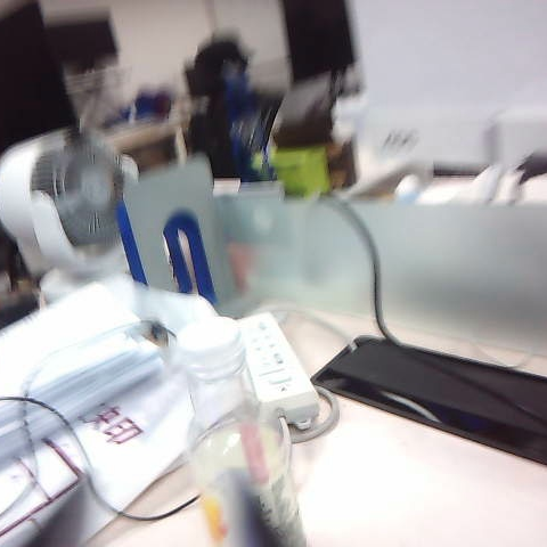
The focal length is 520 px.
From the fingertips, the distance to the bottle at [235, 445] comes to 0.21 metres.
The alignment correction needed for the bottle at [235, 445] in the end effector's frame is 0.02 metres right and 0.15 metres down.
